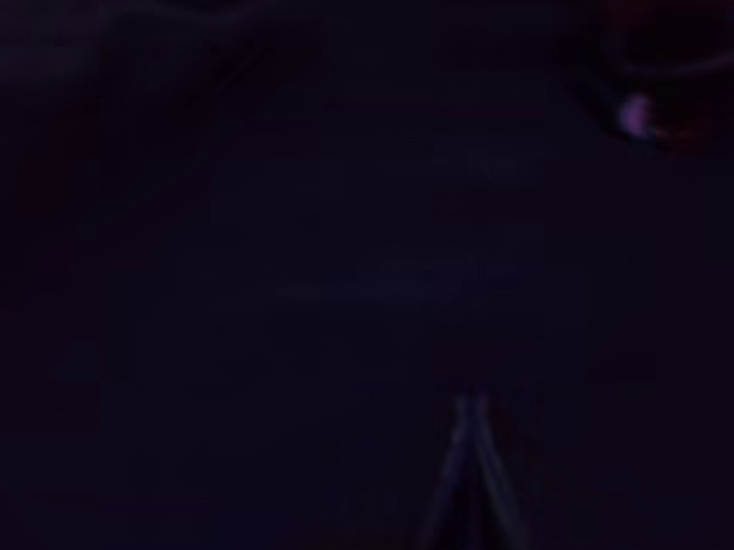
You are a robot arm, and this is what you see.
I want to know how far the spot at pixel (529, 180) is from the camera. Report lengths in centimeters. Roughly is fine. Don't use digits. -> thirty centimetres
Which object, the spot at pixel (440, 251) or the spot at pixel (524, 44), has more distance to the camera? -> the spot at pixel (524, 44)
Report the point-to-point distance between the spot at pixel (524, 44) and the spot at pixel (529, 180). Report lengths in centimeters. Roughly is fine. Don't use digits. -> nine centimetres
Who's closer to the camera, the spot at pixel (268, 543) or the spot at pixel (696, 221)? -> the spot at pixel (268, 543)
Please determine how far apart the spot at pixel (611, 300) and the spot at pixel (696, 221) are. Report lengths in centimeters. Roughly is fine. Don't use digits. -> six centimetres
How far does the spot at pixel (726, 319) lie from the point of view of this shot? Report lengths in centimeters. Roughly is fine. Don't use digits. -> twenty-seven centimetres
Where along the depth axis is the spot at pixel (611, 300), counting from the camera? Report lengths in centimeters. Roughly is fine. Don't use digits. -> twenty-seven centimetres
